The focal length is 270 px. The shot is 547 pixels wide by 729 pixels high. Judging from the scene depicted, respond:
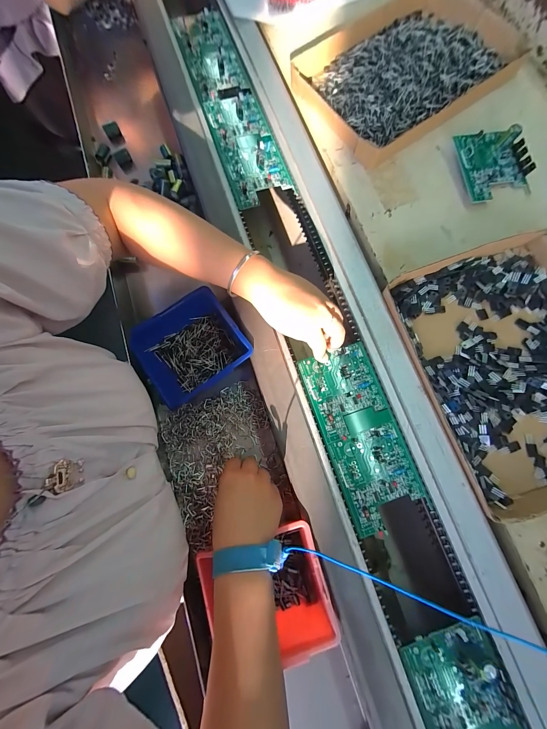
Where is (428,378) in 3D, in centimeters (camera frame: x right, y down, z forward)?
(19.6, 1.8, 34.2)

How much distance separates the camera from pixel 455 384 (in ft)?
1.119

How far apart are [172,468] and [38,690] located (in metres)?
0.220

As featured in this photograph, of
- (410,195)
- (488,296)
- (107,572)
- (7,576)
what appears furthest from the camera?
(410,195)

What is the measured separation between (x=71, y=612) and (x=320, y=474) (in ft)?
0.771

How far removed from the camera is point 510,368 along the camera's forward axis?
1.153ft

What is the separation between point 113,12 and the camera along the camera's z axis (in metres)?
0.601

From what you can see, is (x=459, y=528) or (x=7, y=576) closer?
(x=7, y=576)

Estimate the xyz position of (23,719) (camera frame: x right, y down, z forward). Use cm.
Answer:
(-12.8, 18.2, 13.9)

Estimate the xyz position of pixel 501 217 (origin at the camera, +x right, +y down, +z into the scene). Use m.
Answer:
(0.338, -0.217, 0.400)

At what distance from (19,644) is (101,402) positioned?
0.154 meters

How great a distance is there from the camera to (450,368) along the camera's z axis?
34.9 centimetres

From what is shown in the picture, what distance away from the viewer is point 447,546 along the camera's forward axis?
0.314m

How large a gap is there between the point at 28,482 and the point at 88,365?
4.23 inches

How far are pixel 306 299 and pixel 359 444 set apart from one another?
0.618ft

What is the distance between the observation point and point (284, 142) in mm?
442

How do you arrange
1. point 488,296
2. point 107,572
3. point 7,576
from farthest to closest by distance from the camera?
point 488,296 > point 107,572 > point 7,576

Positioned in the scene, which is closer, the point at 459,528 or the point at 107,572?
the point at 107,572

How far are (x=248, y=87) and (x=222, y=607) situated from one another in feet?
2.437

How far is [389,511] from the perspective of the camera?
0.453 meters

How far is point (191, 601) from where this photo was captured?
298 mm

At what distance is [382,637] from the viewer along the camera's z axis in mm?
282

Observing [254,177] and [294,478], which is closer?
[294,478]
